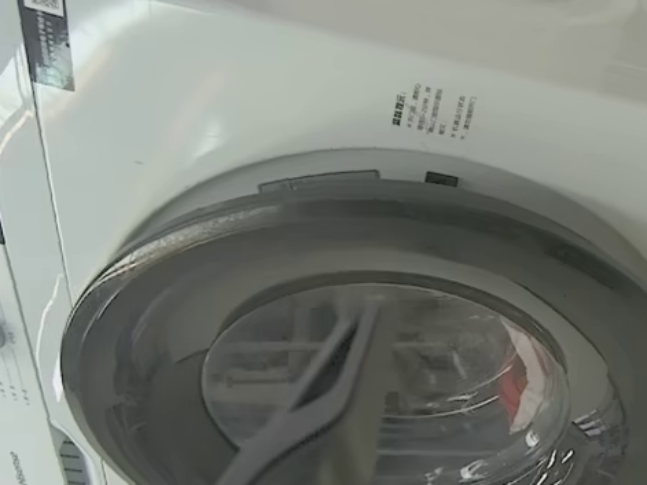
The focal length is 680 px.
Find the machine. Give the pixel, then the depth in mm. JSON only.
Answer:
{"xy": [591, 57], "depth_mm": 415}

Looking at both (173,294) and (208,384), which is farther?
(208,384)

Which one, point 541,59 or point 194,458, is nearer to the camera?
point 541,59

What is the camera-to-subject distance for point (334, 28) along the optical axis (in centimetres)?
38.9

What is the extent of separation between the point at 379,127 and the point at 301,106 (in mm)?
47

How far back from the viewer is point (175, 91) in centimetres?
42.7

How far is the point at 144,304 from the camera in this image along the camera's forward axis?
0.481 m

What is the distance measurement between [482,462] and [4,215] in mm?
446

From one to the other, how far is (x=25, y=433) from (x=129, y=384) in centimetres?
19.2

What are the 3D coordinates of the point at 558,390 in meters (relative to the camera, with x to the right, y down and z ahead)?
(0.200, 0.131, 0.560)

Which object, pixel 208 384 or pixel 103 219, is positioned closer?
pixel 103 219

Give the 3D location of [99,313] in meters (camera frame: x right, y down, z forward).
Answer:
(-0.139, 0.046, 0.482)

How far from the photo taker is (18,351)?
1.962ft

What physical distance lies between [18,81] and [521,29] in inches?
11.83

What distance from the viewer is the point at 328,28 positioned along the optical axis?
1.275ft

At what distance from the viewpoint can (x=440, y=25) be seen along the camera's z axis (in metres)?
0.415

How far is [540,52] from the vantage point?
0.405 m

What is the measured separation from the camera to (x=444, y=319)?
616mm
